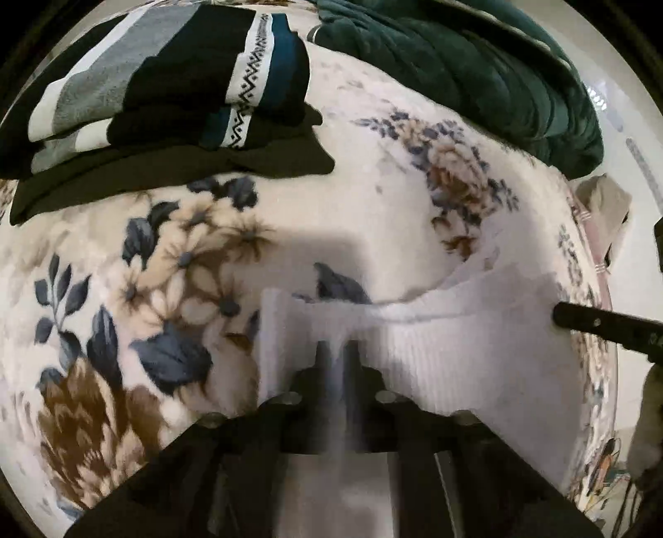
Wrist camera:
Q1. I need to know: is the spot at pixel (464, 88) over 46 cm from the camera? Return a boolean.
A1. False

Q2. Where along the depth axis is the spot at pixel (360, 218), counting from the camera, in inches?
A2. 6.9 in.

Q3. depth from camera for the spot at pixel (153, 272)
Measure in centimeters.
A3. 12.1 cm.

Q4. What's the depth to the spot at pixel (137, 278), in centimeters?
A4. 11.6 cm.

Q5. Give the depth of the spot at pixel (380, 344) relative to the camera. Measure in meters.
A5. 0.149 m.

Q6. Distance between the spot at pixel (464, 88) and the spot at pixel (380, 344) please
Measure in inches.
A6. 14.3 in.

